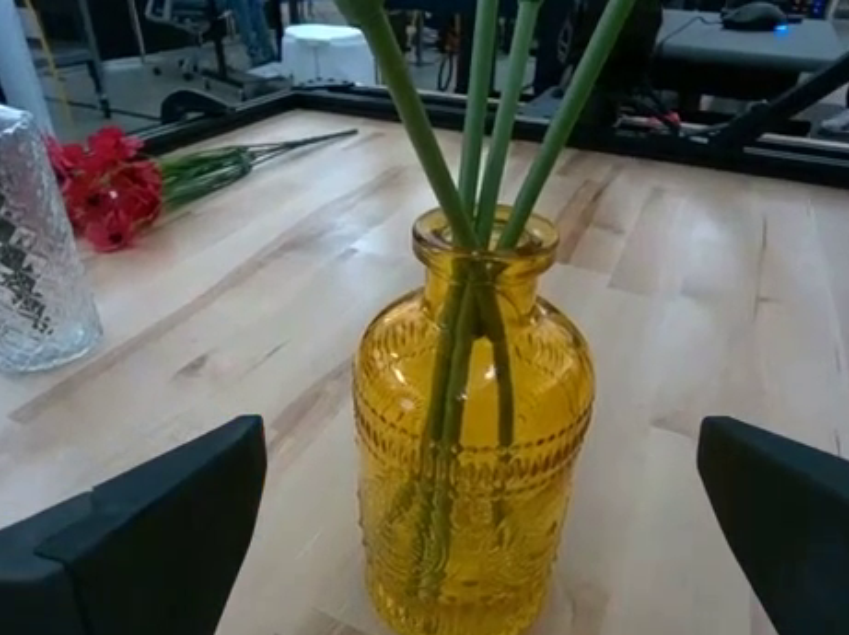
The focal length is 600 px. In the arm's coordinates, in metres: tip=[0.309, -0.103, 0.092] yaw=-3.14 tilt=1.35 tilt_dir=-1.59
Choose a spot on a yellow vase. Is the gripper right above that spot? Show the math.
Yellow vase: at (466, 442)
Where the gripper would land: below the image
Offset right in the image: about -0.001 m
Offset up in the image: about 0.020 m
Image right, in the arm's axes = (cos(yaw), sin(yaw)) = (cos(-3.14), sin(-3.14)) = (-1.000, -0.002)
Image up, in the arm's axes = (-sin(yaw), cos(yaw)) = (0.002, -1.000)
Move = offset right * image right + offset up * image up = -0.001 * (-1.000, -0.002) + 0.020 * (0.002, -1.000) = (0.001, -0.020) m
New position = tip + move = (0.309, -0.103) + (0.001, -0.020) = (0.310, -0.123) m
Length of the move = sqrt(0.001^2 + (-0.020)^2) = 0.02002 m
Lined up (within 0.02 m)? 0.02002 >= 0.02, so no
